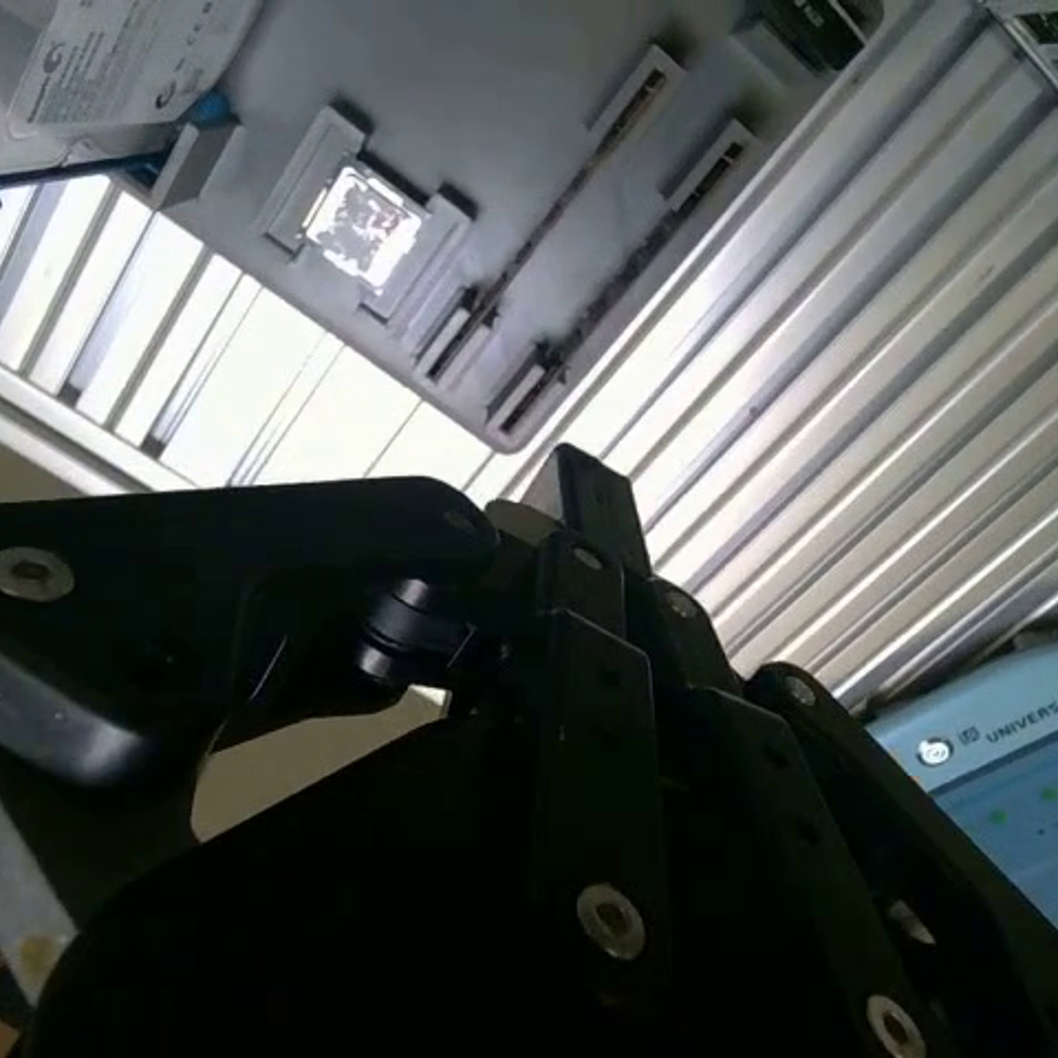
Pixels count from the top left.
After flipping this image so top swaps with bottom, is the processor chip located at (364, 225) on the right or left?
Left.
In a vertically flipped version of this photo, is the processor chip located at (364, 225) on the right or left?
Left.
